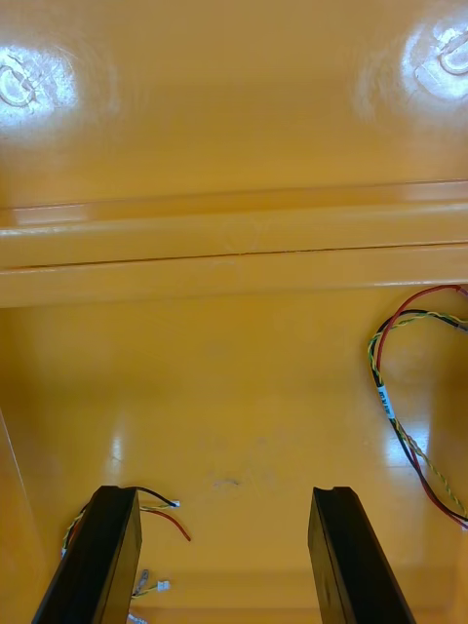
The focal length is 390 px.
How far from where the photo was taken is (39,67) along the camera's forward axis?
0.585 ft

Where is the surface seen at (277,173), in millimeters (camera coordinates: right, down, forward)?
(26, -69, 191)

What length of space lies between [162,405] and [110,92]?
6.73 inches

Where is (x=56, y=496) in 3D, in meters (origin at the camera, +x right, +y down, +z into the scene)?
(-0.116, 0.127, 0.261)

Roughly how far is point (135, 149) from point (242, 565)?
11.22 inches

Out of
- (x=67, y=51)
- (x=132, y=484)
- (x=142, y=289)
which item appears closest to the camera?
(x=142, y=289)

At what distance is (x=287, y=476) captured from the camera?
0.250m

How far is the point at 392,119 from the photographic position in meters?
0.182

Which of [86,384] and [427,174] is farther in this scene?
[86,384]

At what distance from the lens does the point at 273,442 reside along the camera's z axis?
0.793ft

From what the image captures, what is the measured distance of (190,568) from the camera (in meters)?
0.279

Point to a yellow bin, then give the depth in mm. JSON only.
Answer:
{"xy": [234, 370], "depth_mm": 227}

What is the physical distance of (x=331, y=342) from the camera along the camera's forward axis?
0.219 metres

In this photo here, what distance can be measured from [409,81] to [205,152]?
0.101 metres

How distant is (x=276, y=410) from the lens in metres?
0.235

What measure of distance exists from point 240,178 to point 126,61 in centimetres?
7.4

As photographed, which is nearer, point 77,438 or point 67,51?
point 67,51

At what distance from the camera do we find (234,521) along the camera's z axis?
26.4 centimetres
